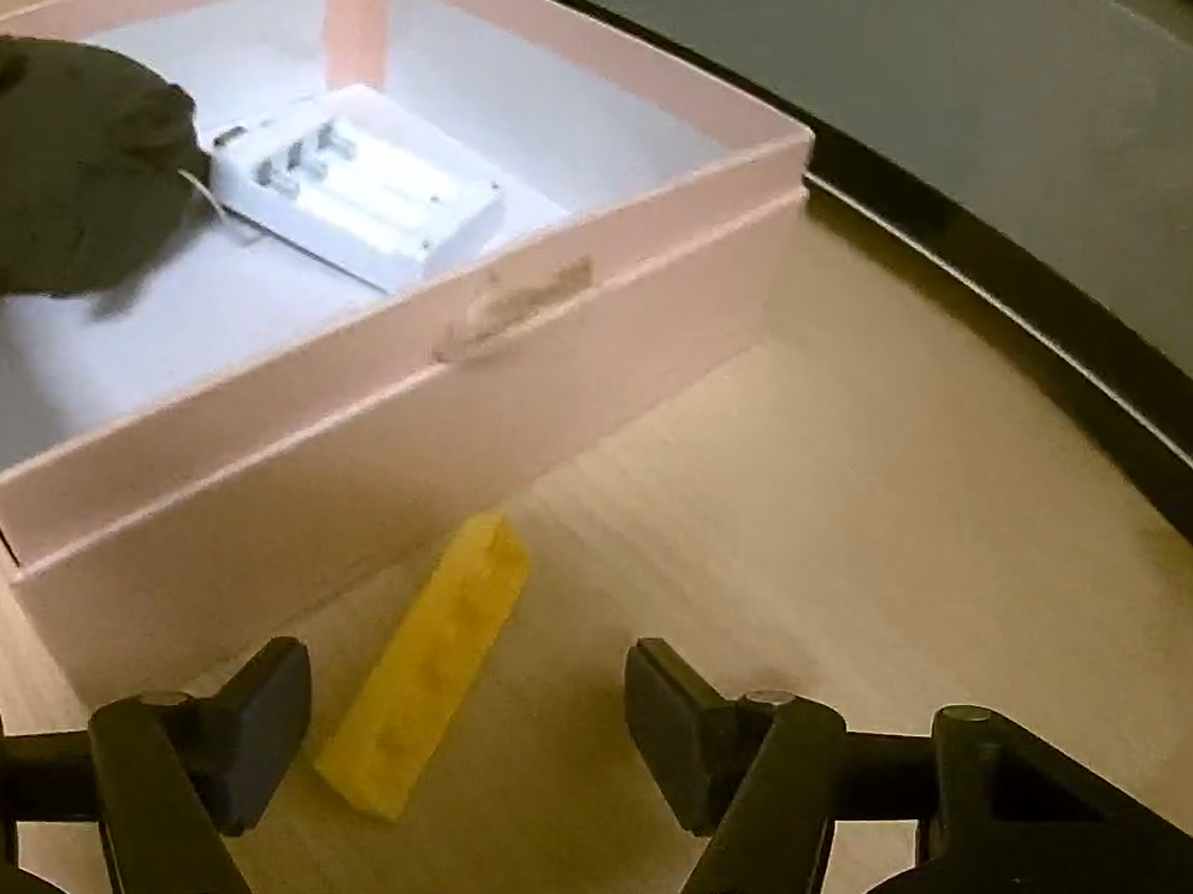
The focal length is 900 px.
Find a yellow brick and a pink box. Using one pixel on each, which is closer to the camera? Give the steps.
Yellow brick: pixel (399, 717), depth ≈ 15.1 cm
Pink box: pixel (192, 451), depth ≈ 12.7 cm
Depths: 12.7 < 15.1
Answer: pink box
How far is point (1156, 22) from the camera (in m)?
0.165
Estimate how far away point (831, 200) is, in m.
0.308
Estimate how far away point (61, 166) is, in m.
0.197
